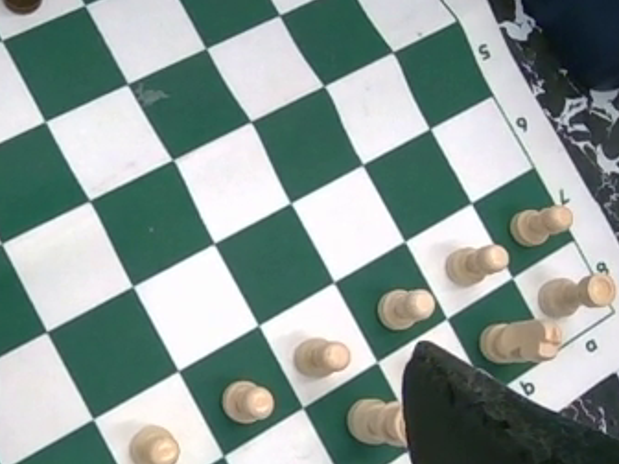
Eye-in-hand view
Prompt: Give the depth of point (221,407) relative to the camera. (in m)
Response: 0.305

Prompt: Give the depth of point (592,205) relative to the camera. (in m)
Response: 0.379

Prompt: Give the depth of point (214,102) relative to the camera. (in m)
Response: 0.327

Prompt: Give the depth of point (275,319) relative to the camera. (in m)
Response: 0.319

